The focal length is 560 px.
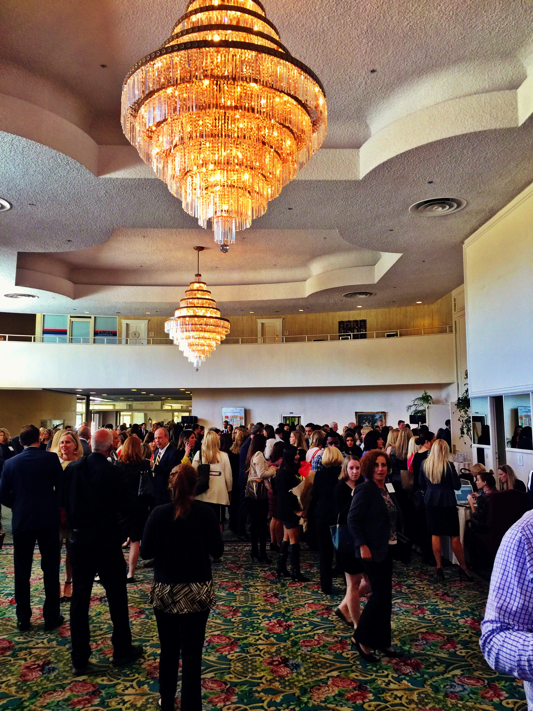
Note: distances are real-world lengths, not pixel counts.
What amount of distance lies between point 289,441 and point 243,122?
623 cm

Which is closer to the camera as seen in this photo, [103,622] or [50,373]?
[103,622]

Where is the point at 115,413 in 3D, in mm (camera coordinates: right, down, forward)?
(-9427, 3647, 34781)

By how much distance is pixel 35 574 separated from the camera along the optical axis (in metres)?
7.28

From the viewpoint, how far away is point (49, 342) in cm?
2025

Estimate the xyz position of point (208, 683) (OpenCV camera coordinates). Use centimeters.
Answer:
(-42, 240, 406)

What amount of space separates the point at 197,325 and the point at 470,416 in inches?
282

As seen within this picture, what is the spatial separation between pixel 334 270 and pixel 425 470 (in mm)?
9883

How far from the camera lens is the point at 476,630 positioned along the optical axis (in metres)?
5.13

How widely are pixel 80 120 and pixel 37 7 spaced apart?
2052mm

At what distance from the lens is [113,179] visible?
8273 mm

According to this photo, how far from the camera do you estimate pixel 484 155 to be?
24.2ft

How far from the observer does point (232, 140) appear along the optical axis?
455cm

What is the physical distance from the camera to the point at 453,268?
13570 mm

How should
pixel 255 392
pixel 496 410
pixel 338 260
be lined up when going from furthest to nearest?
pixel 255 392 → pixel 338 260 → pixel 496 410

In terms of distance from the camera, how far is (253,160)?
15.7 feet

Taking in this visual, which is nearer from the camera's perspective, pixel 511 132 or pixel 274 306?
pixel 511 132

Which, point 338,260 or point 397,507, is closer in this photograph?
point 397,507

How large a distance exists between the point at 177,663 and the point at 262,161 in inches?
152

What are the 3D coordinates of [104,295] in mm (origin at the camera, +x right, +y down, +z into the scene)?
(-5057, -1869, 17375)

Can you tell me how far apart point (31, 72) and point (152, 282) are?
36.3 ft

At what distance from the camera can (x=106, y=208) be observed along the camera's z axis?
31.1 feet

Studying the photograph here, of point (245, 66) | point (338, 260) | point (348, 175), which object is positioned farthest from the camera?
point (338, 260)
